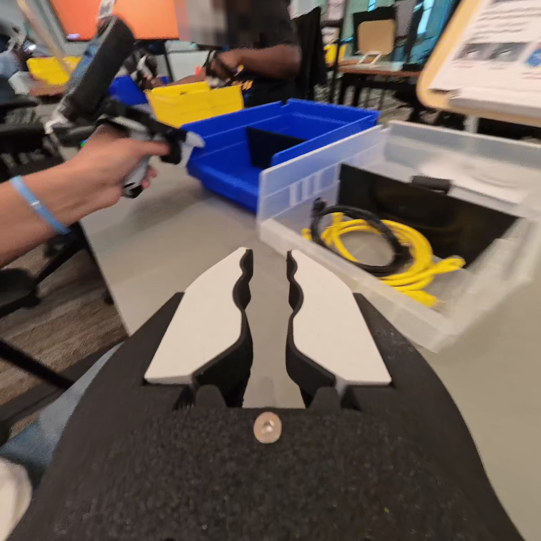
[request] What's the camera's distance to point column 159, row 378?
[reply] The depth is 62mm.
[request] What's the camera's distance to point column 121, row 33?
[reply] The depth is 256mm.
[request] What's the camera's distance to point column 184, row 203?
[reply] The depth is 394mm.
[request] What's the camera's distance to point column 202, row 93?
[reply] The depth is 787mm.
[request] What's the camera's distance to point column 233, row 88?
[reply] The depth is 859mm.
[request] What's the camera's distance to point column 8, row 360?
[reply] The depth is 478mm.
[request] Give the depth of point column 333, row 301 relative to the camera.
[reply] Approximately 89mm.
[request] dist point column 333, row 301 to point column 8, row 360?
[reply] Around 718mm, point to point.
